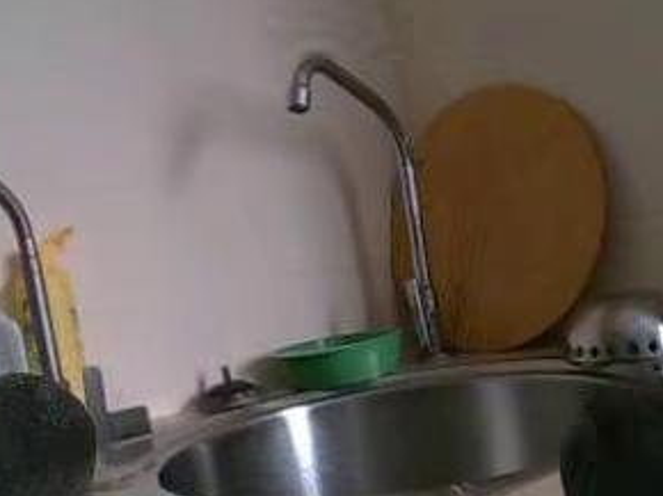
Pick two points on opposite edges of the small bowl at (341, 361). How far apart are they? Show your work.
Physical span ≈ 13.3 cm
Edge pixels: (272, 373), (401, 351)
Span in the image = √((401 − 272)² + (373 − 351)²) = 131 px
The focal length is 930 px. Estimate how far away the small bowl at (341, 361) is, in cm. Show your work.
Depth = focal length × physical span ÷ span in the image = 930 × 13.3 ÷ 131 = 94.4 cm
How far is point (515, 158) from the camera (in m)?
0.964
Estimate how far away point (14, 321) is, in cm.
81.8
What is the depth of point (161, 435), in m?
0.843
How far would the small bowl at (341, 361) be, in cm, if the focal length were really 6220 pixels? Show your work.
Depth = focal length × physical span ÷ span in the image = 6220 × 13.3 ÷ 131 = 631.5 cm
